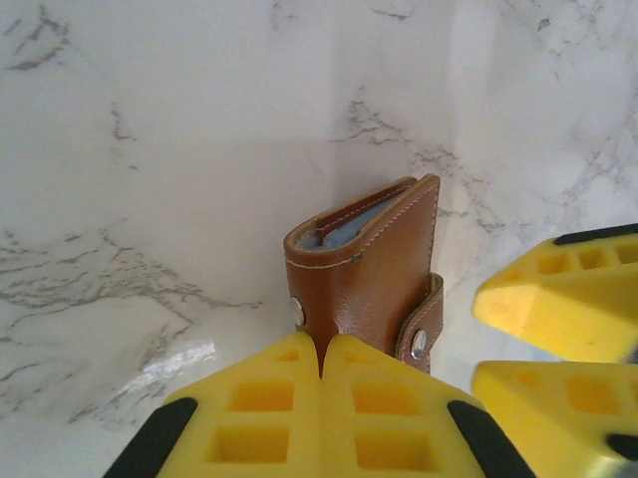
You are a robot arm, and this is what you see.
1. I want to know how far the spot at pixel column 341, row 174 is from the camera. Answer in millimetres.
127
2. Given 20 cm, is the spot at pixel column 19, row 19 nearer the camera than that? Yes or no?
Yes.
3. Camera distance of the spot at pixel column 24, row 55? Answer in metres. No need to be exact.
0.07
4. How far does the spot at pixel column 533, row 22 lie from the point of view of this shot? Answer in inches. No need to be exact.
8
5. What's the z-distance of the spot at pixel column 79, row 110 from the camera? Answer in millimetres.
79
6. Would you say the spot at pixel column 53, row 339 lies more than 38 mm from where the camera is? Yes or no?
Yes.
